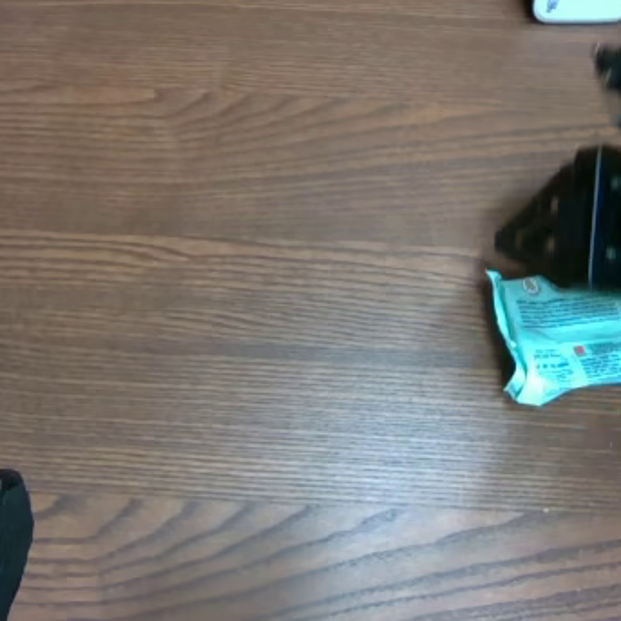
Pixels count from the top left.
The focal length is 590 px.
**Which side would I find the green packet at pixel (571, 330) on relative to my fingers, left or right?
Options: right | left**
right

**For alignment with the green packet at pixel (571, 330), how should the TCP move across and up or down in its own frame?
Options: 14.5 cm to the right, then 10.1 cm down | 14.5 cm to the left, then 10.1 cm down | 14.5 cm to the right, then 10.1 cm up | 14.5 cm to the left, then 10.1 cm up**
14.5 cm to the right, then 10.1 cm down

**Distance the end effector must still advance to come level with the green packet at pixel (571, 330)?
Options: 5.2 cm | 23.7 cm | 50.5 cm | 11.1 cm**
23.7 cm

